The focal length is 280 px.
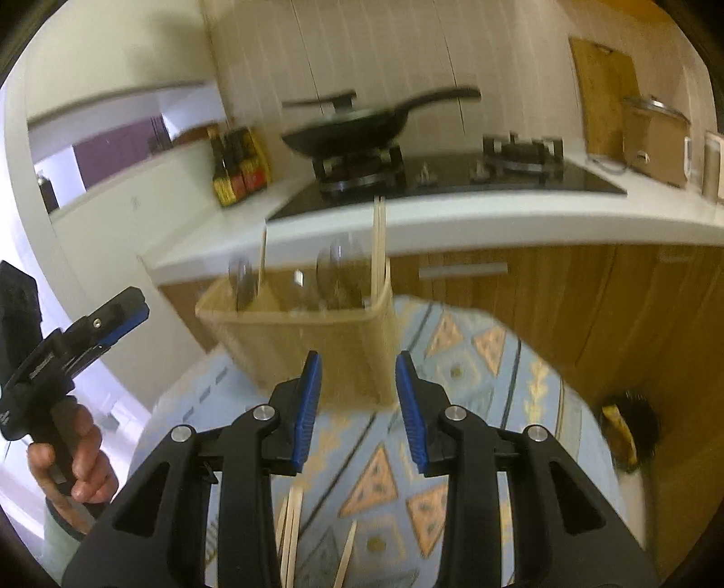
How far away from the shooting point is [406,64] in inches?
25.59

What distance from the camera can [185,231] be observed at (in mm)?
675

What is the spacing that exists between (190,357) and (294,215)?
0.514m

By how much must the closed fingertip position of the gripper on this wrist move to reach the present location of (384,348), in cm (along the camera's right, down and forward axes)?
(1.8, 0.8, 9.1)

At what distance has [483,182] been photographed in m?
0.438

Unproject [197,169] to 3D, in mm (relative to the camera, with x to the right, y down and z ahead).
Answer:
(-519, -395, 709)

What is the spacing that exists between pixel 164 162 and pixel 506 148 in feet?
2.987

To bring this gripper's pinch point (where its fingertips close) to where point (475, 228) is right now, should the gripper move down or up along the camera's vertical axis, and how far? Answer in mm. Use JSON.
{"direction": "up", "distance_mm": 129}

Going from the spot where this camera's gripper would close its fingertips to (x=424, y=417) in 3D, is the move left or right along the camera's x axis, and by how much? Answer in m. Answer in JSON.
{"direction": "right", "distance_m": 0.019}

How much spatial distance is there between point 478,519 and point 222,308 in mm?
291

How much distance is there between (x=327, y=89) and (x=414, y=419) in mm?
990

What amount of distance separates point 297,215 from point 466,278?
0.327m

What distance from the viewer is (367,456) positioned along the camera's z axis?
0.795 ft

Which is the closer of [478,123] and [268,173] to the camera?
[478,123]

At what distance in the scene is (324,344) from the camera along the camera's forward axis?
0.219 metres

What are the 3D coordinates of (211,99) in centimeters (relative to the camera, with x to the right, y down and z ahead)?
(-57.6, -74.8, 75.7)

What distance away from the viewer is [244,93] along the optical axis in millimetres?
766

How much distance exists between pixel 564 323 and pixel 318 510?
53.4cm

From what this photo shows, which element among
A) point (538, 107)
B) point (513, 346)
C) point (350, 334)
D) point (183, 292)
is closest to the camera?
point (350, 334)

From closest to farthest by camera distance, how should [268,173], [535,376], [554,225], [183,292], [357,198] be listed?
[535,376] → [554,225] → [357,198] → [183,292] → [268,173]

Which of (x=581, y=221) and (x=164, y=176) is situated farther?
(x=164, y=176)

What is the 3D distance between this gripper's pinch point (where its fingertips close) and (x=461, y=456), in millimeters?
74

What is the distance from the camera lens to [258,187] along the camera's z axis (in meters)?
0.853

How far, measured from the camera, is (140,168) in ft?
1.639

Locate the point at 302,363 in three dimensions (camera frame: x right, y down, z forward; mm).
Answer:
(-53, 63, 244)

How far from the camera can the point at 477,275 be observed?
1.377 ft

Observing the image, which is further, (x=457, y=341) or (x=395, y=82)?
(x=395, y=82)
